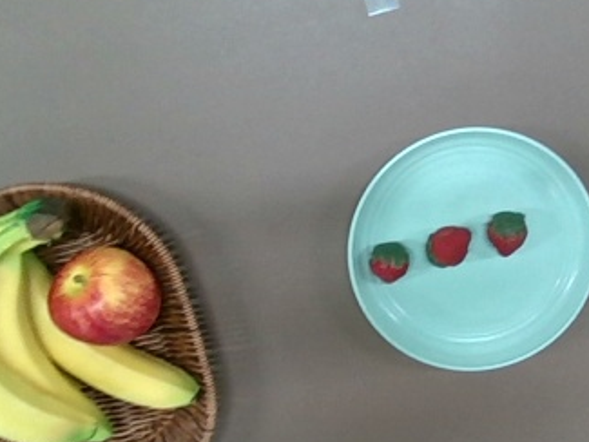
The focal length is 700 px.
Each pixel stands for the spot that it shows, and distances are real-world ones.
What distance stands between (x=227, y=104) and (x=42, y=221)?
158mm

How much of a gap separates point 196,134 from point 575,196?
29.8 cm

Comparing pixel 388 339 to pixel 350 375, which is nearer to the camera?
pixel 388 339

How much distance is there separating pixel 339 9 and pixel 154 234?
21.9 cm

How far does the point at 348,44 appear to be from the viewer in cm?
53.8

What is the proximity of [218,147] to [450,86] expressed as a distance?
186 mm

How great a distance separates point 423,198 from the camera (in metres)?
0.552

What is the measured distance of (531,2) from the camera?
0.513m

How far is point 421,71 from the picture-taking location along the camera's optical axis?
0.536 meters

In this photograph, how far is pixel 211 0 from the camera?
0.544 metres

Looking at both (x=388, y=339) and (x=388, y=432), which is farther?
(x=388, y=432)

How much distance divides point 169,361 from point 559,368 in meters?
0.331

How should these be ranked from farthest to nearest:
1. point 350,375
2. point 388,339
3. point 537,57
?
point 350,375 → point 388,339 → point 537,57

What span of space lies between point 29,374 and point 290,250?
215 mm

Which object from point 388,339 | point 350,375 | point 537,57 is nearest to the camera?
point 537,57

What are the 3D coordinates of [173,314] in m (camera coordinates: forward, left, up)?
(0.585, 0.097, -0.076)

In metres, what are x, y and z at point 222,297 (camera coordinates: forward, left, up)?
(0.597, 0.059, -0.065)

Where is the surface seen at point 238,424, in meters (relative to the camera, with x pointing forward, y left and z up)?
(0.622, 0.049, -0.180)

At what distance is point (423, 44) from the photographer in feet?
1.742

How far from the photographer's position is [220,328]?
60.3 centimetres

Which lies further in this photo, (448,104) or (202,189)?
(202,189)

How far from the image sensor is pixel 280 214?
575 millimetres

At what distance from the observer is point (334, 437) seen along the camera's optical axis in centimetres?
61.3
